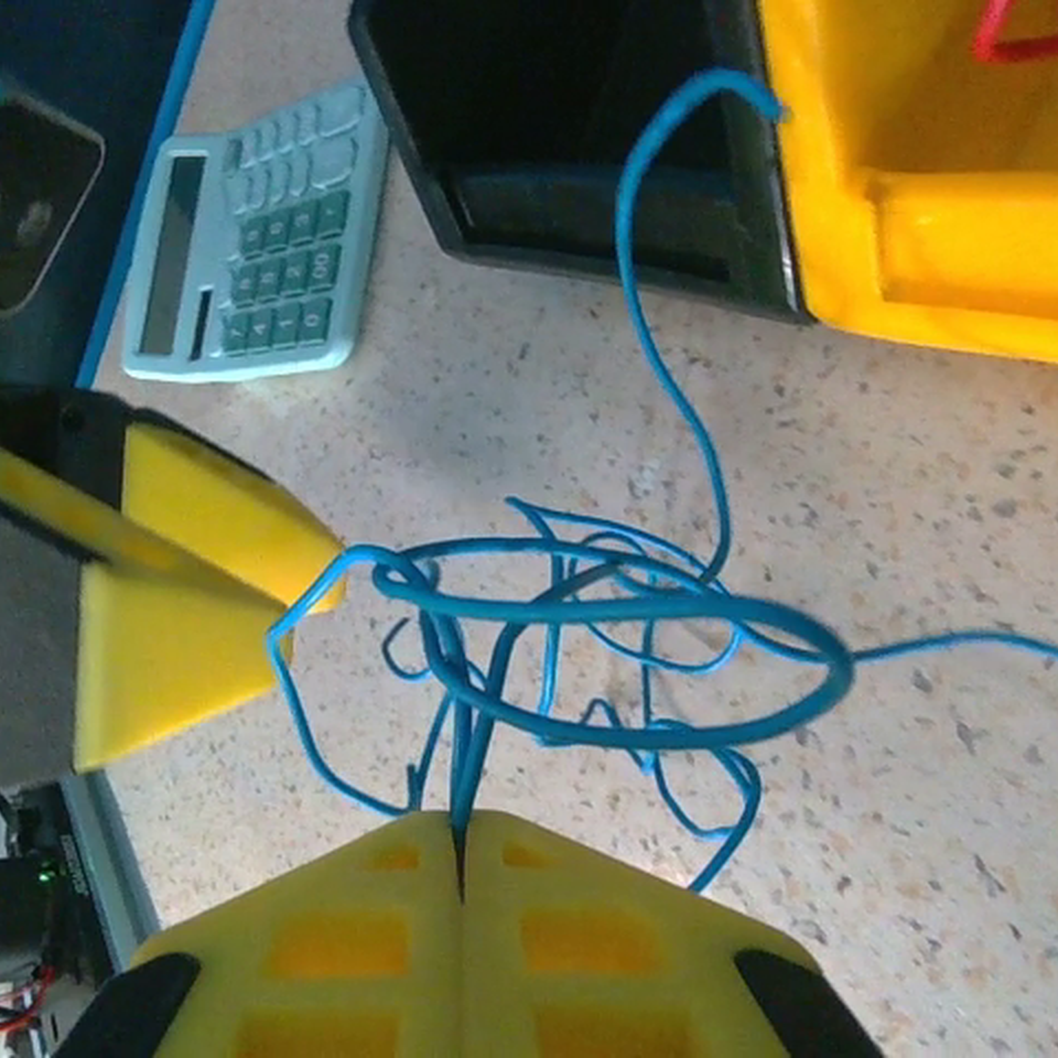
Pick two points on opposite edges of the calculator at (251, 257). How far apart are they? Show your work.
Real span ~ 12.0 cm
Endpoints: (231, 379), (276, 111)
Span in the image = sqrt((276 - 231)**2 + (379 - 111)**2) = 272 px
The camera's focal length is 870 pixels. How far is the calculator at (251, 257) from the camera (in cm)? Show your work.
Depth = focal length * real span / span in the image = 870 * 12.0 / 272 = 38.4 cm
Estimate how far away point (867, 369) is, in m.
0.179
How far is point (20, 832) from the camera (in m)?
0.479
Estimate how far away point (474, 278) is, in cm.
28.3
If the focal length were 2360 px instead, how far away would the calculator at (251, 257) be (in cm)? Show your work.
Depth = focal length * real span / span in the image = 2360 * 12.0 / 272 = 104.1 cm
